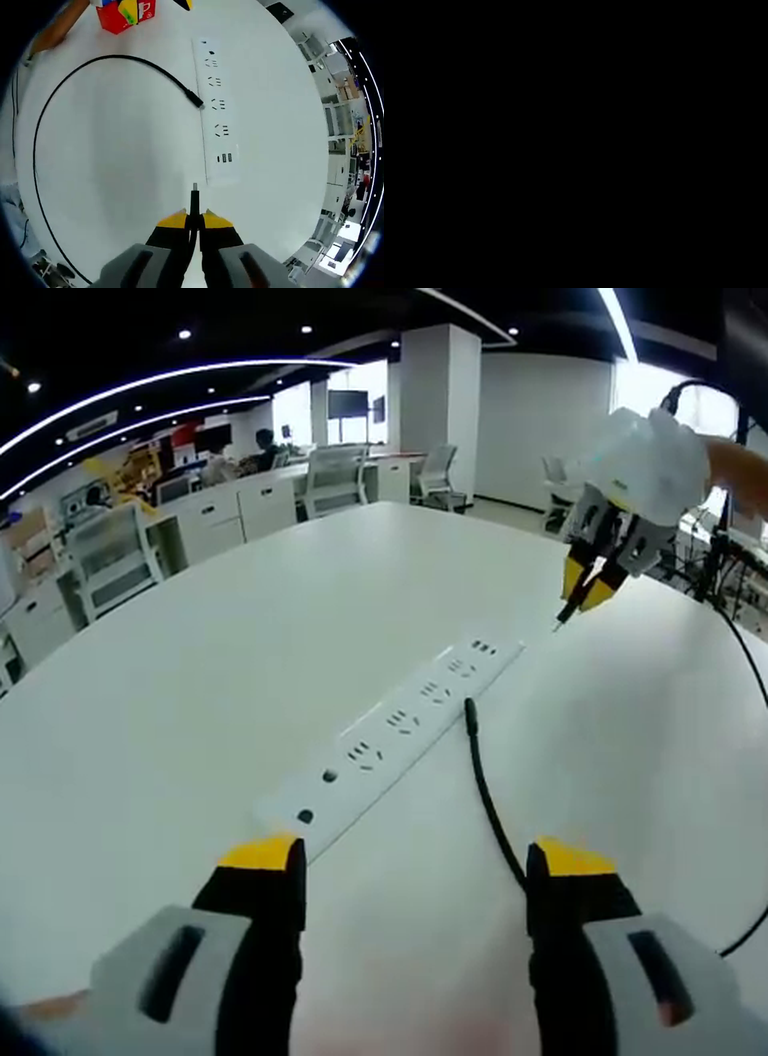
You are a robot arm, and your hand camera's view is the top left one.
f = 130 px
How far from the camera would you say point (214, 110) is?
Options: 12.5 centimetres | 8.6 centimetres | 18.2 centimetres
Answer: 18.2 centimetres
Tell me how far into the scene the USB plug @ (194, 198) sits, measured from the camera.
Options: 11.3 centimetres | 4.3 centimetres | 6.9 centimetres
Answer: 11.3 centimetres
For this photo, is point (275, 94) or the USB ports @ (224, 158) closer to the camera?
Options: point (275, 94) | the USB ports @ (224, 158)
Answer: the USB ports @ (224, 158)
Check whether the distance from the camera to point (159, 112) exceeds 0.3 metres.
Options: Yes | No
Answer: No
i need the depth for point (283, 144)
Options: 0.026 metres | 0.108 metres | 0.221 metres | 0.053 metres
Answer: 0.221 metres
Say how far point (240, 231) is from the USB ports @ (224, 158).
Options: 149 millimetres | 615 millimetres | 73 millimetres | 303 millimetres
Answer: 149 millimetres
